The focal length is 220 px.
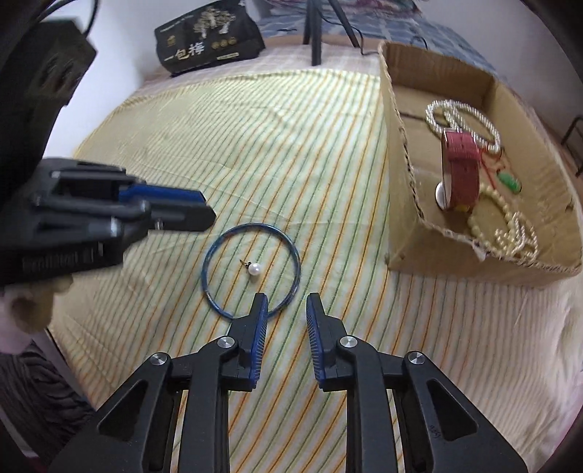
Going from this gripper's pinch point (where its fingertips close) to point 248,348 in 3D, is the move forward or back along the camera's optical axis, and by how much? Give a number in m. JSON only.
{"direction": "back", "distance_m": 0.053}

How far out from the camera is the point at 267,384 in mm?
118

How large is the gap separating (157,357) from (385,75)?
0.224m

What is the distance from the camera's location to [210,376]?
0.060m

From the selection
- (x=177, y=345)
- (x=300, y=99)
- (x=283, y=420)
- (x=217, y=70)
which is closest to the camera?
(x=283, y=420)

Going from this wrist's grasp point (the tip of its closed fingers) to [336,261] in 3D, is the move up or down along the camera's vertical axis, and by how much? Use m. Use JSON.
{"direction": "up", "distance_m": 0.024}

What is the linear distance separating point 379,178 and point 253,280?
122mm

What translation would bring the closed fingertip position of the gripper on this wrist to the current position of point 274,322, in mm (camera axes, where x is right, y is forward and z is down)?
(-9, 6, 14)

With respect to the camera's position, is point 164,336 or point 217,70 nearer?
point 164,336

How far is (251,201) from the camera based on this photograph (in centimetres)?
17.2

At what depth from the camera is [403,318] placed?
0.393 feet

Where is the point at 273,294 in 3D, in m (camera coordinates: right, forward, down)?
(-0.008, 0.142, 0.034)

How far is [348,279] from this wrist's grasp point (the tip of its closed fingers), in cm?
4.0

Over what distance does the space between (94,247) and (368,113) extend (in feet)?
0.810

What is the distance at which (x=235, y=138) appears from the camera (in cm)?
20.8

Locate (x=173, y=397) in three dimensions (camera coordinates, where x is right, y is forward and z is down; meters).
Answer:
(-0.041, 0.059, 0.056)

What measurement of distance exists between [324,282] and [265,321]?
5.2 cm

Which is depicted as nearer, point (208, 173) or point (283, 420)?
point (283, 420)

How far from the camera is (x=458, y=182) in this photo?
94 mm

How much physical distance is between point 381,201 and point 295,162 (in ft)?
0.256

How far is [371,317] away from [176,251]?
152 millimetres

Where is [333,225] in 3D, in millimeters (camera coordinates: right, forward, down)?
(32, 152, -11)

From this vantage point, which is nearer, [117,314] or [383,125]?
[117,314]

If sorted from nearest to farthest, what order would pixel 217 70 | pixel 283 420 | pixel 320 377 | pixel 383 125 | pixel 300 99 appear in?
pixel 320 377, pixel 283 420, pixel 383 125, pixel 300 99, pixel 217 70

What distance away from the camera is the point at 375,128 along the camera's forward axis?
0.602ft

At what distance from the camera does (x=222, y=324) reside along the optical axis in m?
0.139

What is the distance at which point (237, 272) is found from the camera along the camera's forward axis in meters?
0.151
